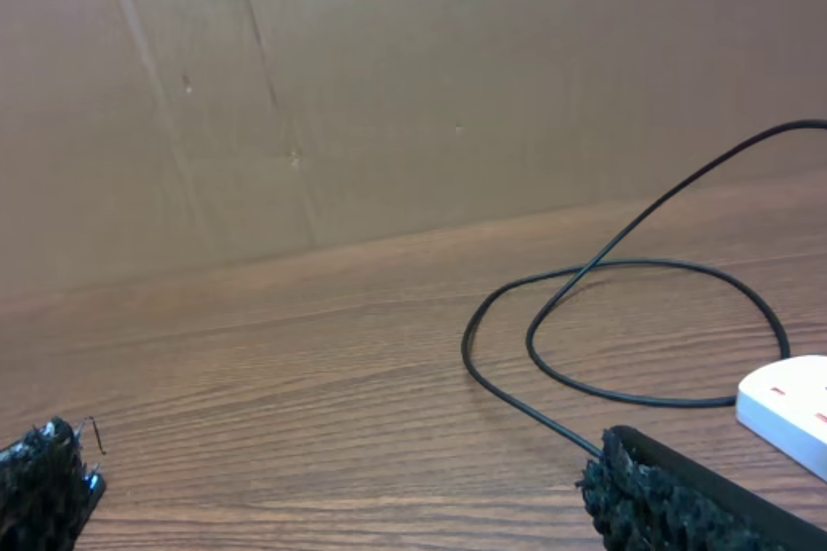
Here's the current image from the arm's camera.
the white adapter left/right from fingers ... right: 23.5 centimetres
the white adapter depth (from camera) ... 27.0 centimetres
